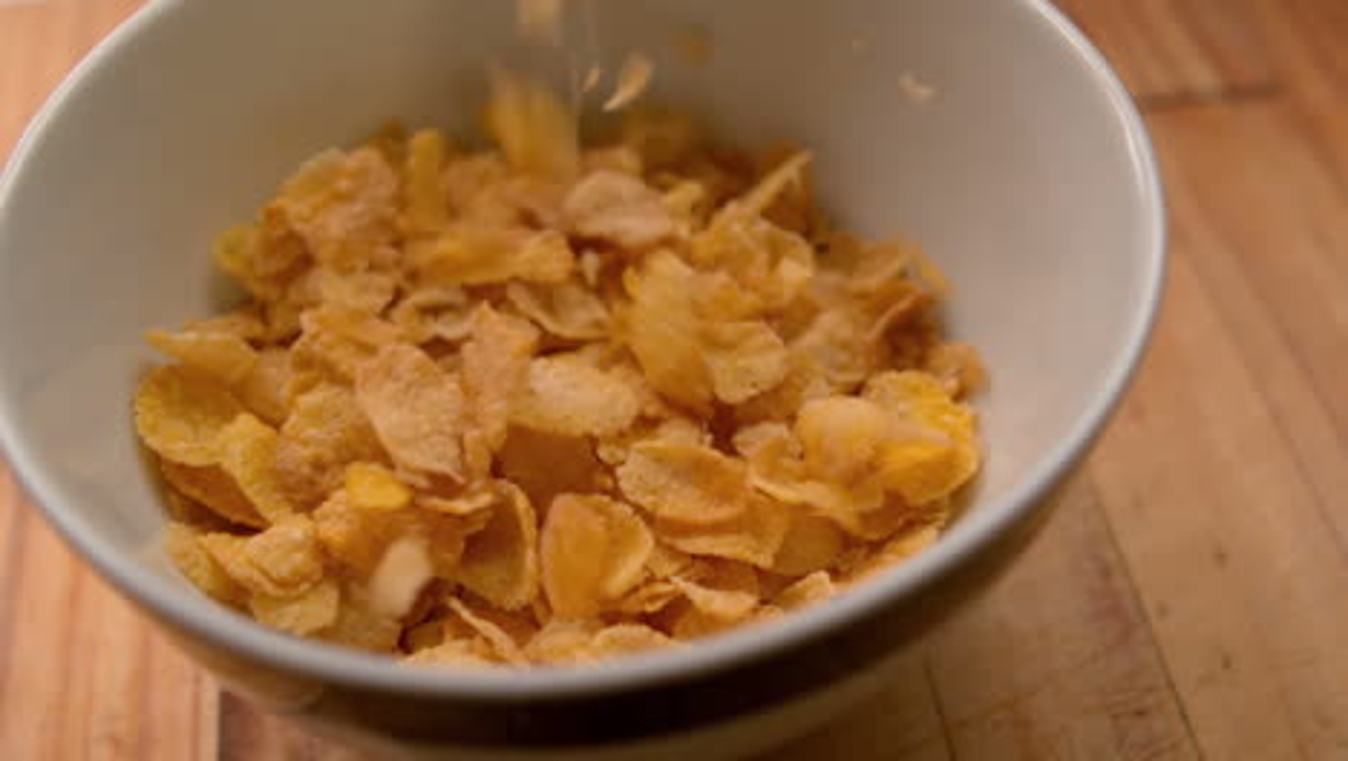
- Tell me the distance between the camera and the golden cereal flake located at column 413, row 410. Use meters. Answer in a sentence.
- I'd estimate 0.284 m.
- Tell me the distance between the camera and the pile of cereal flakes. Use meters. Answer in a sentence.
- I'd estimate 0.288 m.
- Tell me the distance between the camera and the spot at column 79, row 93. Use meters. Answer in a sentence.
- I'd estimate 0.285 m.
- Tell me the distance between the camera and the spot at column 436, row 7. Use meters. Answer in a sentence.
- I'd estimate 0.324 m.
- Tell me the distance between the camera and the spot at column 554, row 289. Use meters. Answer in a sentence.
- I'd estimate 0.310 m.
